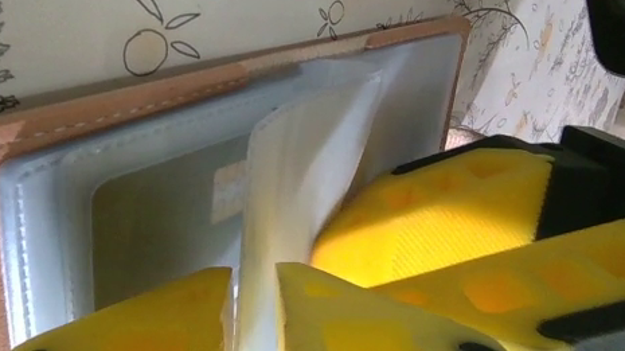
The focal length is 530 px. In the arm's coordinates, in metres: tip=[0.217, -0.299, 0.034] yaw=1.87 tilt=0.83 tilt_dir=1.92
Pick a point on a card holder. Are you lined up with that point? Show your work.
Card holder: pixel (27, 219)
Spot straight below the gripper: (210, 261)
Gap right in the image ~ -0.032 m
Gap up in the image ~ 0.026 m
Image right, in the arm's axes = (cos(yaw), sin(yaw)) = (cos(1.87), sin(1.87)) = (-0.295, 0.956)
Image up, in the arm's axes = (-sin(yaw), cos(yaw)) = (-0.956, -0.295)
Move = gap right * image right + gap up * image up = -0.032 * (-0.295, 0.956) + 0.026 * (-0.956, -0.295) = (-0.015, -0.038) m
New position = tip + move = (0.217, -0.299) + (-0.015, -0.038) = (0.202, -0.337) m
Length of the move = sqrt((-0.015)**2 + (-0.038)**2) = 0.041 m
Lined up (within 0.02 m)? 0.041 >= 0.02, so no
